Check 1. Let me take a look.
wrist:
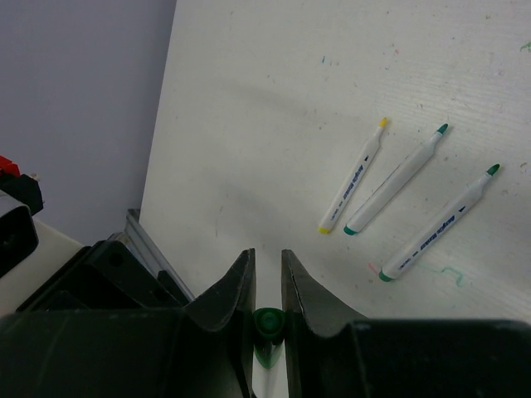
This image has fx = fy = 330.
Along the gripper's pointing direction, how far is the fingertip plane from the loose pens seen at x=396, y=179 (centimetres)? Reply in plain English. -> In the pointing direction, the distance still to close between the jaws and the loose pens seen at x=396, y=179 is 8.8cm.
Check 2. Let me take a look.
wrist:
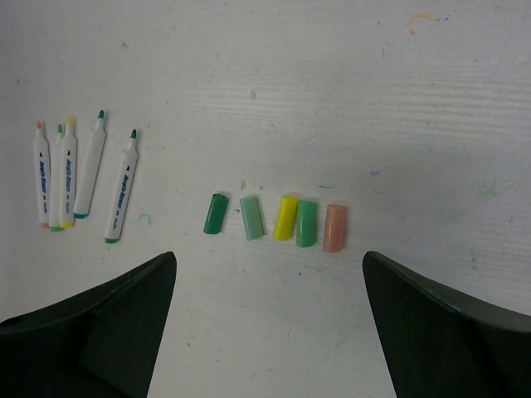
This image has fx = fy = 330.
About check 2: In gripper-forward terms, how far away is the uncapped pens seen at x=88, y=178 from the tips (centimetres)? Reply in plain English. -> The approach-axis offset between the TCP and the uncapped pens seen at x=88, y=178 is 13.2cm.
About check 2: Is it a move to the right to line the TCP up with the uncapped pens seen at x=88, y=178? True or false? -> False.
